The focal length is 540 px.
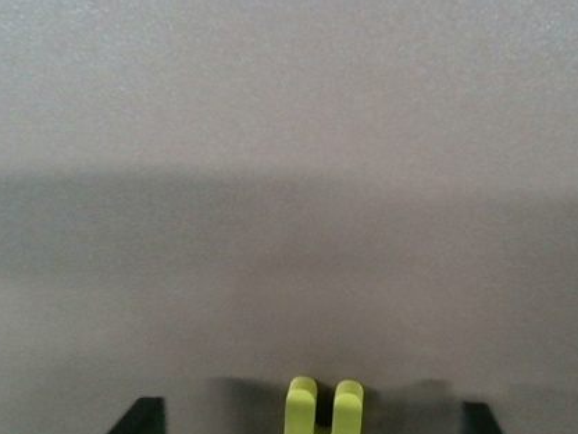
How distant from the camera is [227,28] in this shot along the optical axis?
14.7cm

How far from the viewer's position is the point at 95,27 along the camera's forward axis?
0.153 meters

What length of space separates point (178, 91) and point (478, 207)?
0.089 metres

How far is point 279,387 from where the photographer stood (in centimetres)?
16.8

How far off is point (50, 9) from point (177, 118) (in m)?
0.044

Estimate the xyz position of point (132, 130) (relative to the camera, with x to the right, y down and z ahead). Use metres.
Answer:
(-0.043, -0.024, 0.157)

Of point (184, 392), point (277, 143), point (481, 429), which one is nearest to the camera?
point (481, 429)

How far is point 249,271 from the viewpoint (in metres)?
0.161

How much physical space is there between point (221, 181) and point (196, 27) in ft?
0.138

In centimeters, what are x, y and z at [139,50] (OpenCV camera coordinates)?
(-4.0, -4.5, 15.2)

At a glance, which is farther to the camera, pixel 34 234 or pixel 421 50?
pixel 34 234

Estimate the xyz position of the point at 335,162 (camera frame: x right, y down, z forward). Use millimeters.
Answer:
(13, -15, 150)

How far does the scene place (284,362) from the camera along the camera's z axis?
166 mm

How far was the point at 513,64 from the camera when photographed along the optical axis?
13.7 cm

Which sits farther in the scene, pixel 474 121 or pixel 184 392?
pixel 184 392

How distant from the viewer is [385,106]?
0.475 ft

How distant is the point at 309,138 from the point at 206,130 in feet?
0.095

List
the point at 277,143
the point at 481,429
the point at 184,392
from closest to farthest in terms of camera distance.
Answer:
1. the point at 481,429
2. the point at 277,143
3. the point at 184,392

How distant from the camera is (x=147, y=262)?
165 millimetres

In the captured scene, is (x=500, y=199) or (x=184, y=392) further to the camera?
(x=184, y=392)

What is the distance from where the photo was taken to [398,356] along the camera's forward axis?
160mm

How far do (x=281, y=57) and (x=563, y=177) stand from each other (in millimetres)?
84

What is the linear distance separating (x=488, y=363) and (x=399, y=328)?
0.029 meters
